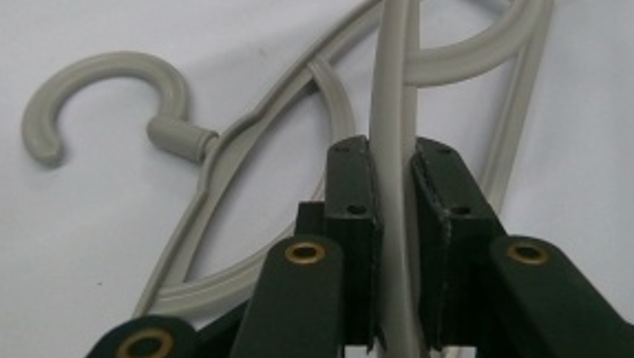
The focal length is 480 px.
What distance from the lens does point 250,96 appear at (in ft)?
0.680

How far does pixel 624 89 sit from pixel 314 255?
0.690ft

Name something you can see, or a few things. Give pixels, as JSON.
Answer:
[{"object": "grey hanger", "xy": [400, 51]}]

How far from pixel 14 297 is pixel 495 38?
16.8cm

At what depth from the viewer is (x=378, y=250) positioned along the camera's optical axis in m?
0.083

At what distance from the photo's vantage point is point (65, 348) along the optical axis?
0.512 feet

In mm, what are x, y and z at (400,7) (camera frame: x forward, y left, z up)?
(108, -19, 40)

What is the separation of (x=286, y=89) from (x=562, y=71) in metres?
0.132

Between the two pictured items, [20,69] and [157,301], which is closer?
[157,301]

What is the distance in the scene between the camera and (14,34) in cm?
22.2

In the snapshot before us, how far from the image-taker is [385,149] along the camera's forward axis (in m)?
0.098

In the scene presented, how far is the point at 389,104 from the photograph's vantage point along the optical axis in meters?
0.101

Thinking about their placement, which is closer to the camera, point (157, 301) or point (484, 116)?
point (157, 301)

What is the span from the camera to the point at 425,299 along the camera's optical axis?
84mm

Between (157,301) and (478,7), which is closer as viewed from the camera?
(157,301)

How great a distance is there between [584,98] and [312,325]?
205 millimetres

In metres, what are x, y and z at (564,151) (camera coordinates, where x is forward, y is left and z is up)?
(0.197, -0.105, 0.012)

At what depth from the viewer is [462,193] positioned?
8.2cm
